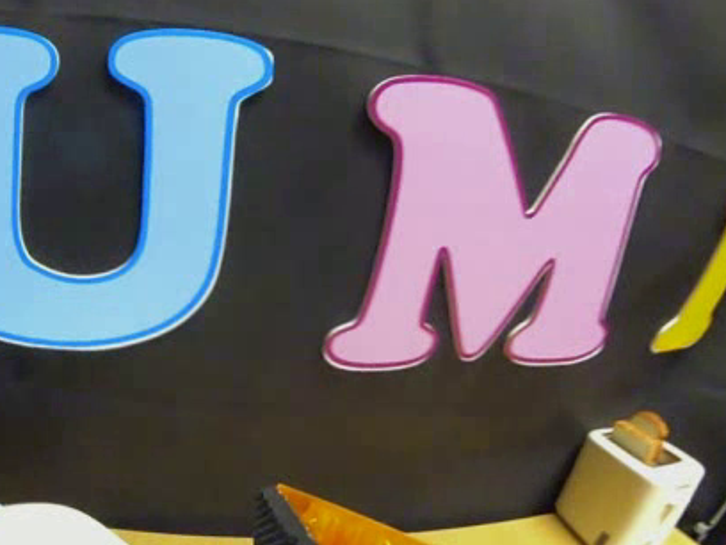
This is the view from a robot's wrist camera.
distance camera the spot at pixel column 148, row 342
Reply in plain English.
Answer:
The camera is 48.6 cm from the spot at pixel column 148, row 342.
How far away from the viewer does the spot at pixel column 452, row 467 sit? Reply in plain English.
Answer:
Roughly 67.5 cm from the viewpoint.
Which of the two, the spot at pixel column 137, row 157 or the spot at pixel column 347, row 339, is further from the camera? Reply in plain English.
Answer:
The spot at pixel column 347, row 339 is the farther one.
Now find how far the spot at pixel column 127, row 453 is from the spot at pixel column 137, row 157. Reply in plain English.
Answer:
My estimate is 34.6 cm.
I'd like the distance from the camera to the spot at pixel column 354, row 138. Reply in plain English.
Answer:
Approximately 48.2 cm.
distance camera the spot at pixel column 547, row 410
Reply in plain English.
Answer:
The depth is 69.1 cm.
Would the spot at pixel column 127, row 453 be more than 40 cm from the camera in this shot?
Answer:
yes
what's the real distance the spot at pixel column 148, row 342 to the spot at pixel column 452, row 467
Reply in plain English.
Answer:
It's about 41.9 cm.
